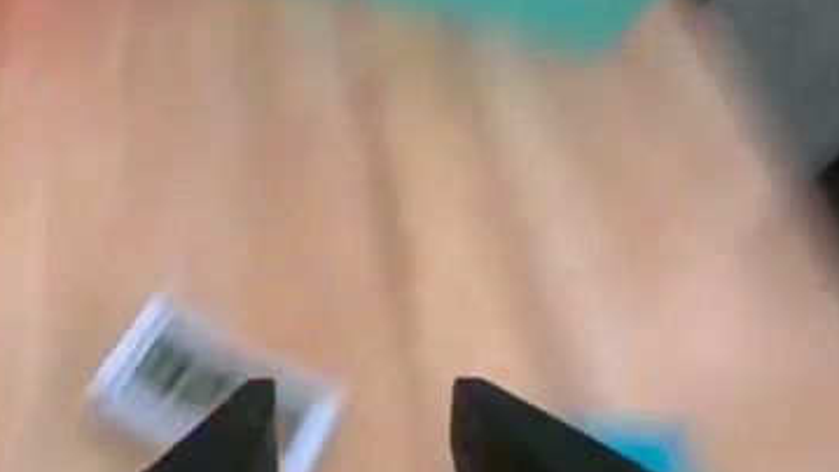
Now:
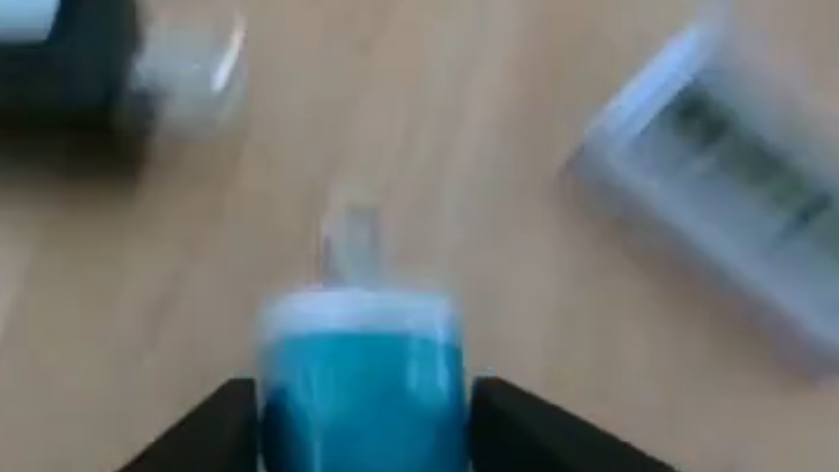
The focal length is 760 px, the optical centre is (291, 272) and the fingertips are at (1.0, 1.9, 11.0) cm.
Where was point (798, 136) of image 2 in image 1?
[234, 364]
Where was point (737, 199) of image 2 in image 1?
[196, 415]
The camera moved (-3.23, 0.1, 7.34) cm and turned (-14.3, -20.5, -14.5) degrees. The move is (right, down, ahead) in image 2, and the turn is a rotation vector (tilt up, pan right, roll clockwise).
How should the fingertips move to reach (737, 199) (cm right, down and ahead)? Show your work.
In image 1: (196, 415)
Lens distortion: small
Corrected for the turn = (196, 415) rotated by (14.3, 20.5, 14.5) degrees = (461, 231)
Shift in x = 461 - 737 = -276 px
Pixels from centre = 461 - 291 = 170 px
Depth = (focal length × move right - pixels from centre × move ahead) / shift = (760 × (-3.23) - 170 × 7.34) / (-276) = (-2454.8 - 1247.8) / (-276) = -3702.6 / (-276) = 13.4 cm
Right of the camera = (x - centre x) × depth / focal length = (737 - 291) × 13.4 / 760 = 7.9 cm
Down from the camera = (y - centre y) × depth / focal length = (199 - 272) × 13.4 / 760 = -1.3 cm
From the fingertips = (right, down, depth) - fingertips = (7.9, -1.3, 13.4) - (1.0, 1.9, 11.0) = (6.9, -3.2, 2.4) cm
Is that point where the fingertips would close? no
